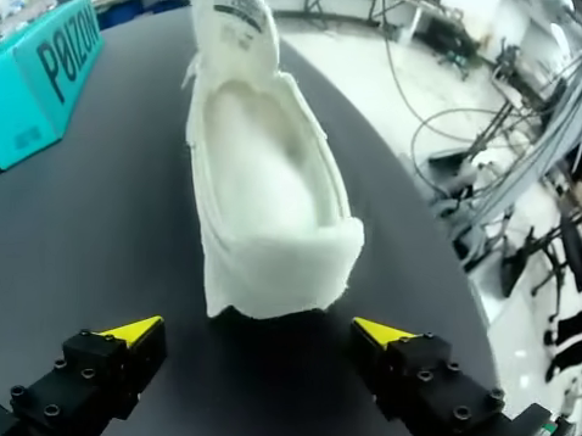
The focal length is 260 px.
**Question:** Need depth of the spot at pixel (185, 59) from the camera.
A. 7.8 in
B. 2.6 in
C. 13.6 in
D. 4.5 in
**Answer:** C. 13.6 in

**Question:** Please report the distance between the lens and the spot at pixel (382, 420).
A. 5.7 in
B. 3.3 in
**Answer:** A. 5.7 in

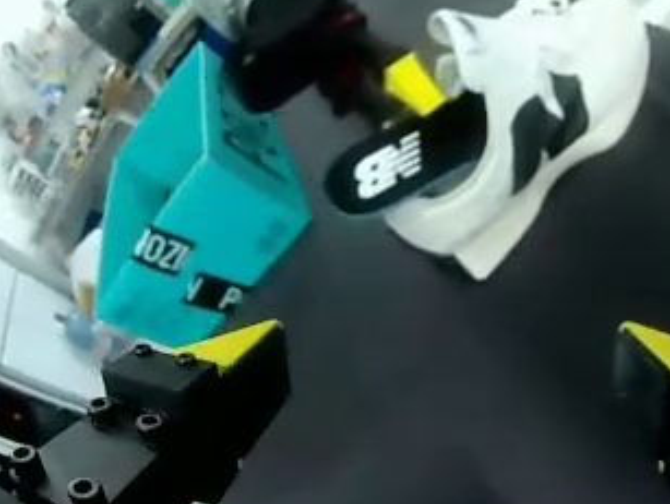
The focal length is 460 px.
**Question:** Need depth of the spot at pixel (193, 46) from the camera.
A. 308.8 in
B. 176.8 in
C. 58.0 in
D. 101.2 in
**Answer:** D. 101.2 in

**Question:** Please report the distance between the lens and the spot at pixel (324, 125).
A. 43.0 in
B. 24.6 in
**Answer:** B. 24.6 in

